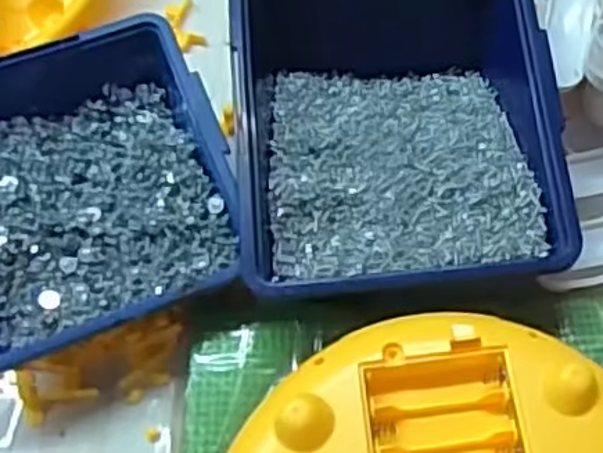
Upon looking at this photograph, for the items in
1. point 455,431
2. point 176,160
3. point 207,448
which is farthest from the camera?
point 176,160

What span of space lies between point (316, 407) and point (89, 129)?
7.43 inches

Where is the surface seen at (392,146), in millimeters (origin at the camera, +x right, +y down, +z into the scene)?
(44, -38, 391)

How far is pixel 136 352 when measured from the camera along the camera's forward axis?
0.38 metres

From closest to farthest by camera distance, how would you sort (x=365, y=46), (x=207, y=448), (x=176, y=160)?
(x=207, y=448), (x=176, y=160), (x=365, y=46)

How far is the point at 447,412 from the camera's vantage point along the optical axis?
1.049 feet

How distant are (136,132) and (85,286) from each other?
0.270 ft

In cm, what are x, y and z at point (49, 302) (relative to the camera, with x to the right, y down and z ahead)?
(-10.4, 3.2, 36.5)

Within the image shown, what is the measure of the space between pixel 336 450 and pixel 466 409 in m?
0.06

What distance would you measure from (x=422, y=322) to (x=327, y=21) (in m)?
0.18

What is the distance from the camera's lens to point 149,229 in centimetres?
37.7

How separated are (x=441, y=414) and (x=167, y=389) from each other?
126 mm

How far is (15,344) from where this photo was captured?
352 mm

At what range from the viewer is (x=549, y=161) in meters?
0.36

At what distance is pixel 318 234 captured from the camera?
0.37m

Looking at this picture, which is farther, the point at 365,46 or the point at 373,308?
the point at 365,46

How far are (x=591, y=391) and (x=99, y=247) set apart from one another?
0.717 feet

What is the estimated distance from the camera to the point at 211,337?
369 mm

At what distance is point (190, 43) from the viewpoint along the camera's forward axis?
474 millimetres

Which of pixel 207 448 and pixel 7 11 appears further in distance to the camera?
pixel 7 11

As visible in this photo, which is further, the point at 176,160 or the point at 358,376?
the point at 176,160

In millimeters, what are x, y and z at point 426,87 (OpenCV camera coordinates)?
(66, -73, 429)

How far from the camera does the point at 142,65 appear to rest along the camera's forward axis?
1.396ft
